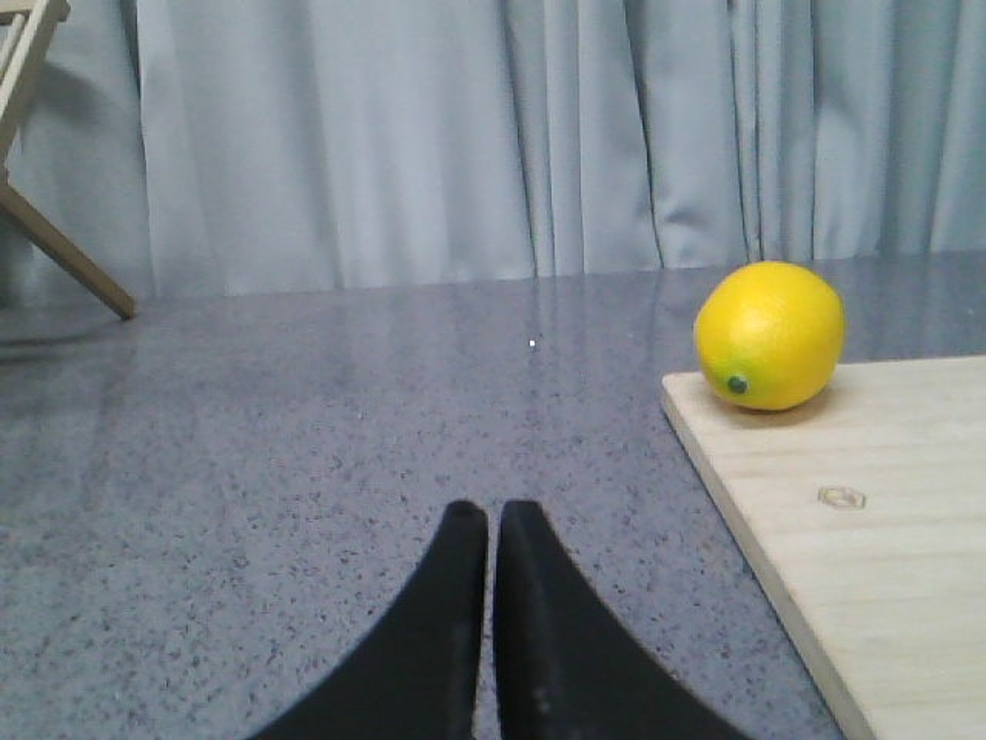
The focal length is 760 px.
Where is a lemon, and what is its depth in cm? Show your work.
Pixel: (769, 335)
Opposite edges: (695, 336), (845, 336)
Size in pixels = 845 - 695 = 150 px
True size ≈ 6.7 cm
Depth = focal length · true size / size in pixels = 760 · 6.7 / 150 = 33.9 cm
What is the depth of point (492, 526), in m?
0.319
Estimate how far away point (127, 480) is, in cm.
38.4
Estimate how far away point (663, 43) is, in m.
0.686
